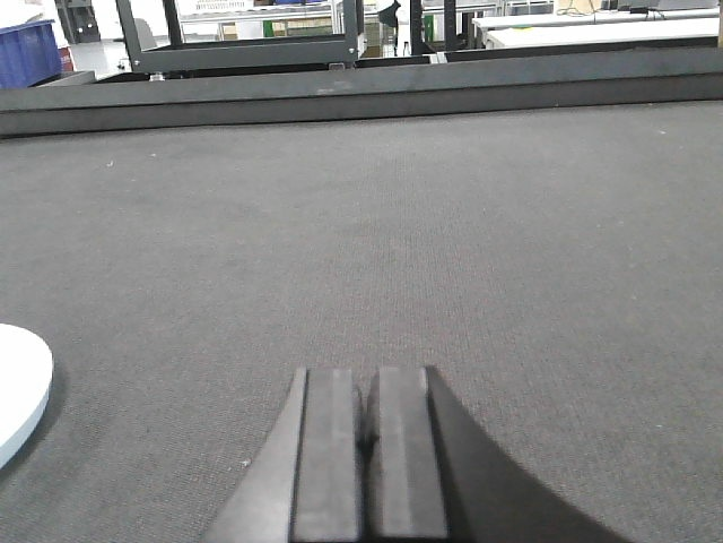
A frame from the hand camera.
I'd like the distance from the camera to the spot at pixel (x=427, y=186). Write numbers in words.
Answer:
sixty-three centimetres
From this vantage point, how far off is the spot at pixel (x=616, y=163)? Write numbers in words.
Answer:
sixty-five centimetres
Depth of the spot at pixel (x=402, y=281) from the viewer? Write numbers in words.
Answer:
forty-five centimetres
